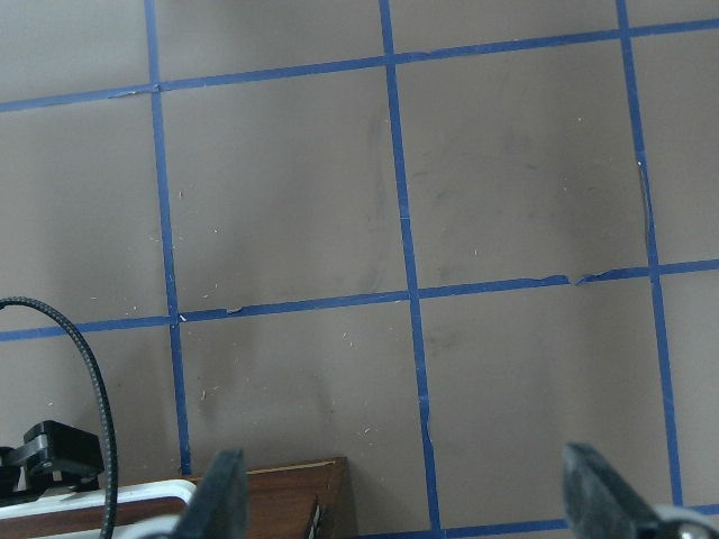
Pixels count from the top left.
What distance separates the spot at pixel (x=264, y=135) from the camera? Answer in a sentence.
Measured from the camera, the spot at pixel (x=264, y=135) is 532 millimetres away.
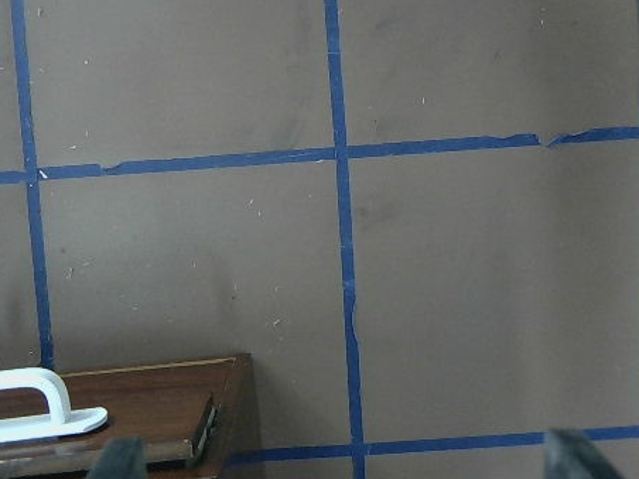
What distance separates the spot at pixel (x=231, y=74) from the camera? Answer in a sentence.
Measured from the camera, the spot at pixel (x=231, y=74) is 503 millimetres away.
